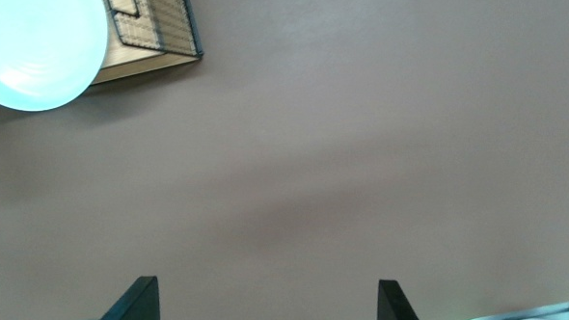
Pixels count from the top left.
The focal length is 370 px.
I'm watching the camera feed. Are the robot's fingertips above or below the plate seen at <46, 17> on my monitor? The robot's fingertips appear below the plate seen at <46, 17> in the picture.
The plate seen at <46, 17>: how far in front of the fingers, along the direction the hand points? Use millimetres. 266 millimetres.
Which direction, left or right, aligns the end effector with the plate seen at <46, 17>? The answer is left.
